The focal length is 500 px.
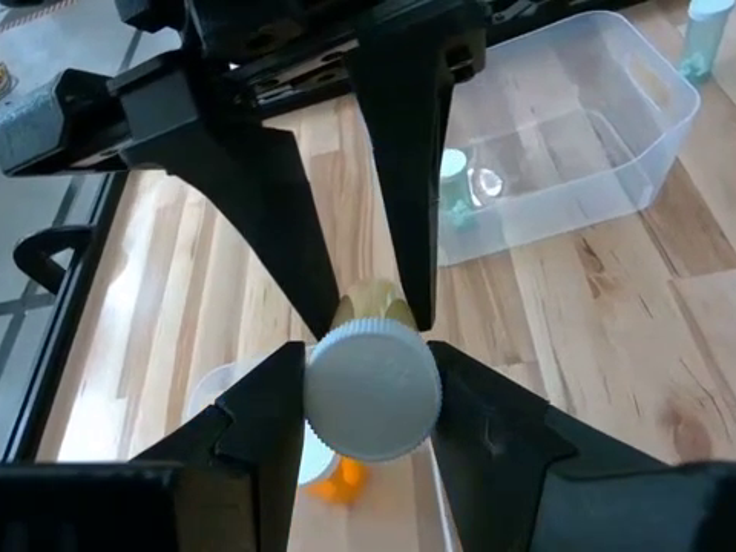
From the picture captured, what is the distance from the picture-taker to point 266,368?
0.087m

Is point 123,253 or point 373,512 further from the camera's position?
point 123,253

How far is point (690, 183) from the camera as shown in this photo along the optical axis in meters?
0.369

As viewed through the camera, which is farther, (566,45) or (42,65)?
(42,65)

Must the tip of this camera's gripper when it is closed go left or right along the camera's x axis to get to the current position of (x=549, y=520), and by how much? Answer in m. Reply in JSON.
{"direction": "right", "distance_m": 0.021}

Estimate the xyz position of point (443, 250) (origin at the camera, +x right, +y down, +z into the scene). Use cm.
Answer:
(5.5, -1.9, 37.4)

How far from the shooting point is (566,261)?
14.26 inches

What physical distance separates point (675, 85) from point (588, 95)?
12.2cm

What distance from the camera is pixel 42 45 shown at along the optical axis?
3.541 m

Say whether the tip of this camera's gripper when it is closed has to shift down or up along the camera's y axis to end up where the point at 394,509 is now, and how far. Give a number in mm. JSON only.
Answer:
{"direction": "down", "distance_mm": 122}

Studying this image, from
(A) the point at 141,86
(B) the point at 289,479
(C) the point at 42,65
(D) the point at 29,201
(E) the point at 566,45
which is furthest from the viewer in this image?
(C) the point at 42,65

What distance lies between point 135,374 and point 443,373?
395 mm

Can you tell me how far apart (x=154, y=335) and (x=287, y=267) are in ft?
1.120

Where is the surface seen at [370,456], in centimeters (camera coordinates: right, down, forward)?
(0.0, 3.4, 9.5)

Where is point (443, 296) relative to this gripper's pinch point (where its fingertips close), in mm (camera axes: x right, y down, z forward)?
(54, -4, 265)

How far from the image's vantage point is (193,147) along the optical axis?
0.420 feet

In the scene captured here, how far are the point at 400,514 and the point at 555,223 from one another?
0.224 m

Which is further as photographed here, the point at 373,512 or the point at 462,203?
the point at 462,203

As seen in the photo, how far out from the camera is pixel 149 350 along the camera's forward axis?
1.402ft

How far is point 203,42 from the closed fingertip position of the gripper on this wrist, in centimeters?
8.9

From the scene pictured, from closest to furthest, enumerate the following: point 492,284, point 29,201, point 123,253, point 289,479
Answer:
point 289,479 < point 492,284 < point 123,253 < point 29,201

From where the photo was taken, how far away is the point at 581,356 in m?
0.322

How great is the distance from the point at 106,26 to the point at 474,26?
407.1 cm

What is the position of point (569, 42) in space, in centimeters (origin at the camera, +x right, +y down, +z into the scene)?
(16.6, -19.4, 42.6)

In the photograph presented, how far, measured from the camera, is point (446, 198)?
1.201 ft

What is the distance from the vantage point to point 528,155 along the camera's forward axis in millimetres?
426

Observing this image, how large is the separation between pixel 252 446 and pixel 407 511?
268 millimetres
